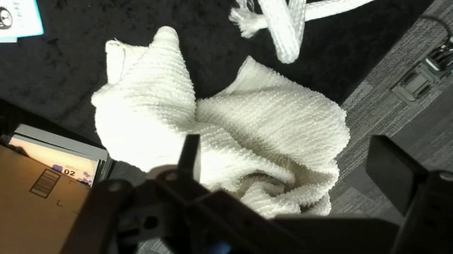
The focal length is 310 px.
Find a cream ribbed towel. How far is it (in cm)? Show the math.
Position in the image: (225, 130)
Opposite edges: (107, 80), (337, 166)
Span in the image = sqrt((337 - 107)**2 + (166 - 80)**2) = 246 px
Actual span ~ 21.9 cm
Depth = focal length * actual span / span in the image = 310 * 21.9 / 246 = 27.6 cm
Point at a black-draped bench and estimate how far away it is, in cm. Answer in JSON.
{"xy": [67, 49], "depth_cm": 27.1}
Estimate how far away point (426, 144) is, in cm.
143.3
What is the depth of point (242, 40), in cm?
27.0
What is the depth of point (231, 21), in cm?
26.3
